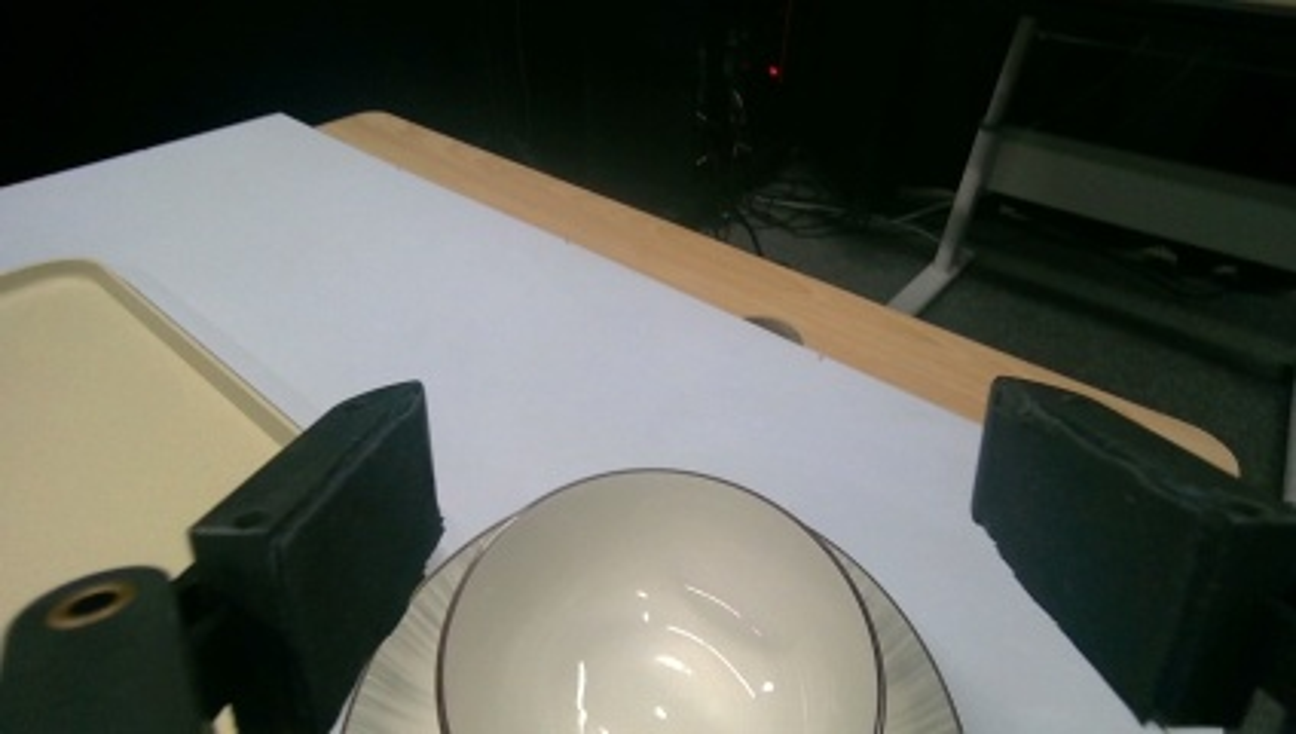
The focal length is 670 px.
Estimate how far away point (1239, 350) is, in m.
1.503
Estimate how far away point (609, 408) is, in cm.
34.3
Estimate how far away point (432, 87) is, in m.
1.352
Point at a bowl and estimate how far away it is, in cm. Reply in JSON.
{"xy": [658, 643], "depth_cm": 21.2}
